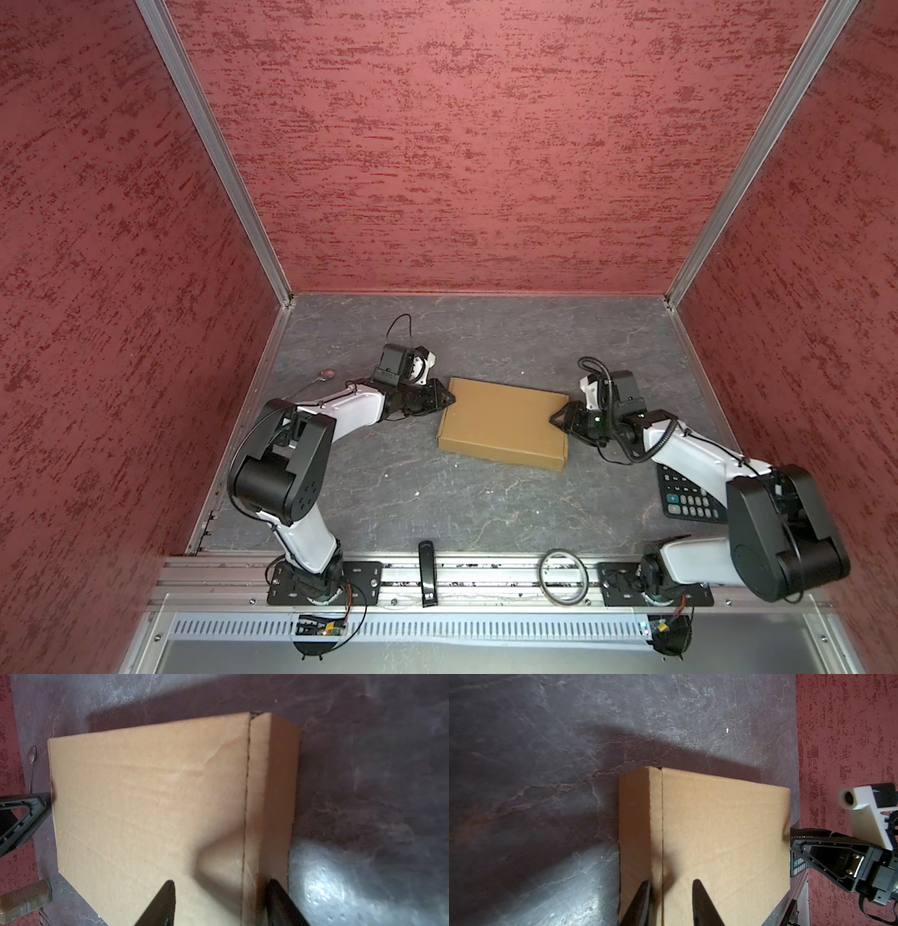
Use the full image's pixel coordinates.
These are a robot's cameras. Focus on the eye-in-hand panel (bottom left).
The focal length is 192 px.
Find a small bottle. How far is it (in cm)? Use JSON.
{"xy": [18, 901], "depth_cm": 43.8}
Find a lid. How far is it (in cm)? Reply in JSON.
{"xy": [140, 809], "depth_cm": 12.7}
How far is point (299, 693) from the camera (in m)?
0.114
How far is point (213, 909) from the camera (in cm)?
9.7
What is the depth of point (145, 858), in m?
0.127
